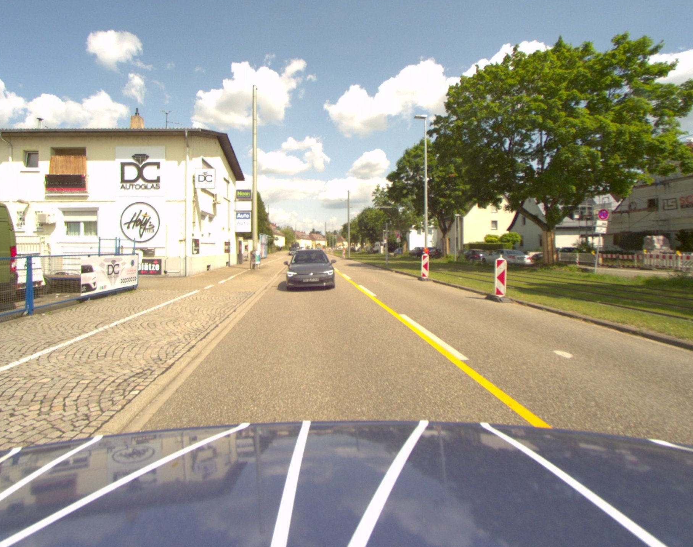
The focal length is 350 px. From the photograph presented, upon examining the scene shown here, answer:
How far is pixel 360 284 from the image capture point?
49.6 ft

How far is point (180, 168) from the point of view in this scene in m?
16.1

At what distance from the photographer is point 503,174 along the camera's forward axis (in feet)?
75.3

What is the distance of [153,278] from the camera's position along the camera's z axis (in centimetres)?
1633

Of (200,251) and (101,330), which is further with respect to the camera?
(200,251)

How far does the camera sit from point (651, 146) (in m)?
18.4

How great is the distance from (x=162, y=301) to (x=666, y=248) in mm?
33651

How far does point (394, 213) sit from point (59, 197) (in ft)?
159

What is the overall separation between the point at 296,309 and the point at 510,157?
22.3 meters

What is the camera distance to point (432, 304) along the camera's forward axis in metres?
10.1

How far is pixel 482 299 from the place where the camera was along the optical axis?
11.3 m

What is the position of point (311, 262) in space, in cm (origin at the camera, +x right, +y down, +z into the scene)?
(-168, -51, 1545)

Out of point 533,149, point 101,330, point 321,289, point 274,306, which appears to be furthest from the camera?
point 533,149

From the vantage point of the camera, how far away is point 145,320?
729cm

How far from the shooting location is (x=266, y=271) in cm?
2213

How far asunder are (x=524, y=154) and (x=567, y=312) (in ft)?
73.5

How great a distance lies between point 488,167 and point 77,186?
82.3 feet

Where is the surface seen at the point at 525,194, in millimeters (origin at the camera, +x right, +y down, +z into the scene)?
(10426, -4788, 21670)

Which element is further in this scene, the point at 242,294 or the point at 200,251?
the point at 200,251

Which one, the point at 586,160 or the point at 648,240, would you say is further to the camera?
the point at 648,240

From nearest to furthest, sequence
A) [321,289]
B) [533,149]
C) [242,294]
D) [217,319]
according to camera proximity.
1. [217,319]
2. [242,294]
3. [321,289]
4. [533,149]

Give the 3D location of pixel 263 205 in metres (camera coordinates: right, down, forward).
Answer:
(-17.56, -14.26, 69.86)

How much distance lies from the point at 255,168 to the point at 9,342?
18.5 meters
